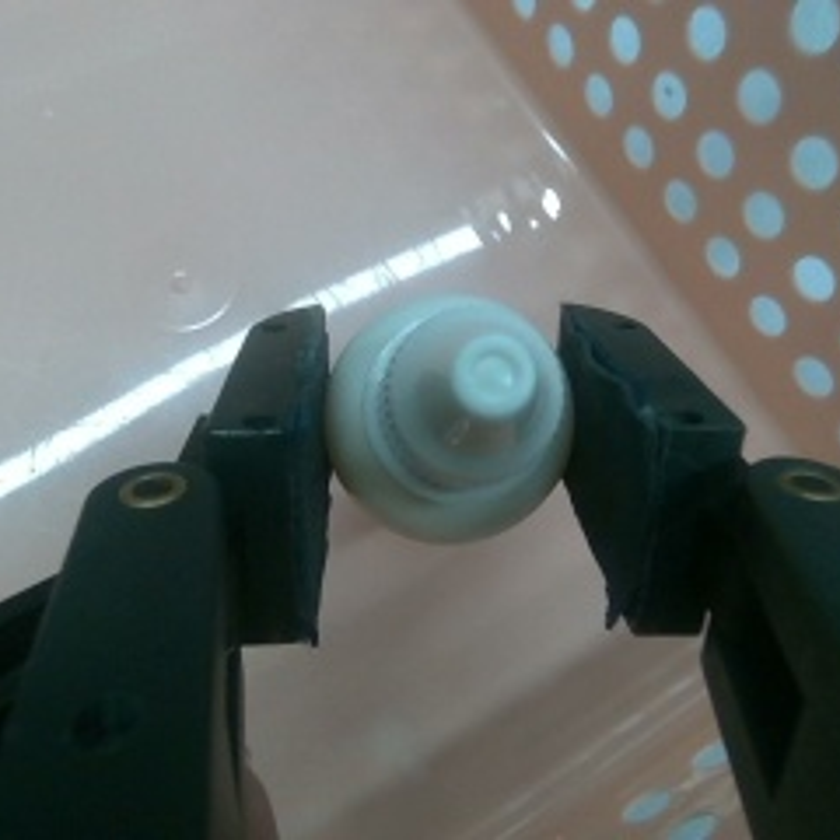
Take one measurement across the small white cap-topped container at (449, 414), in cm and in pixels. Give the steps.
Actual span ≈ 3.2 cm
Edge pixels: (449, 295), (449, 540)
Apparent span = 540 − 295 = 245 px
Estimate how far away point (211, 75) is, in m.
0.184
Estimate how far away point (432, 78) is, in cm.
18.7
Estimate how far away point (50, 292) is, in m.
0.167
